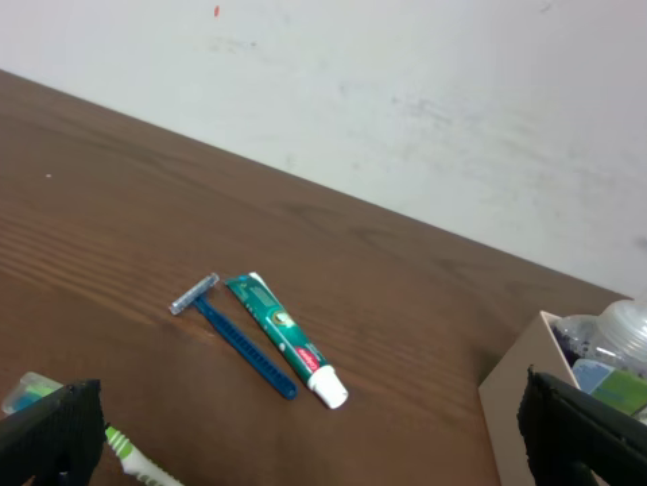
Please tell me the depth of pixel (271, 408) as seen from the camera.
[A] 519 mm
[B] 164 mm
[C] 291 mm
C
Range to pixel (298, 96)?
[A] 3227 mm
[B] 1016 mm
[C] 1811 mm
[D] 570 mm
D
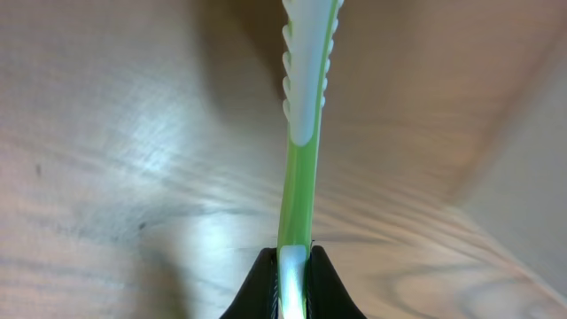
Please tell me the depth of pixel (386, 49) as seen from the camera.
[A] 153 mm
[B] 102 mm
A
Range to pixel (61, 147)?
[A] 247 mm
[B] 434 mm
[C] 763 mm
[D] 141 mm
D
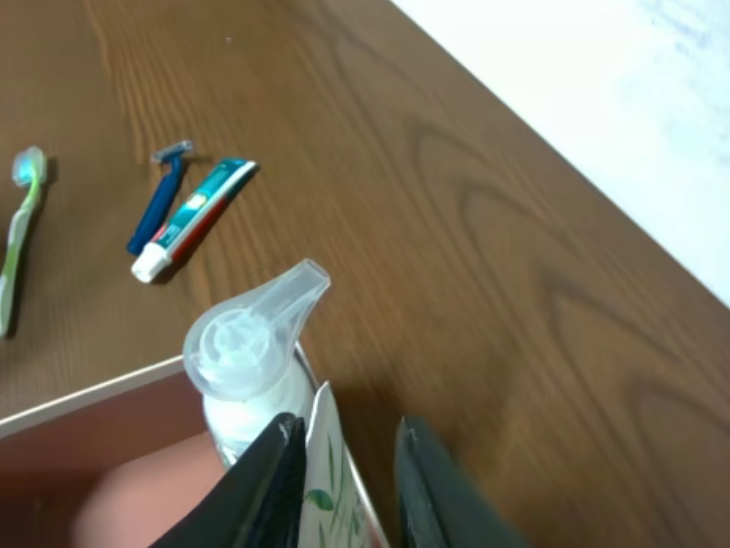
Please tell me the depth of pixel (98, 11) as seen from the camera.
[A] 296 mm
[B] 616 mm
B
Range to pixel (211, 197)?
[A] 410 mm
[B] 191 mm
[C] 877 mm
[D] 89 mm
A
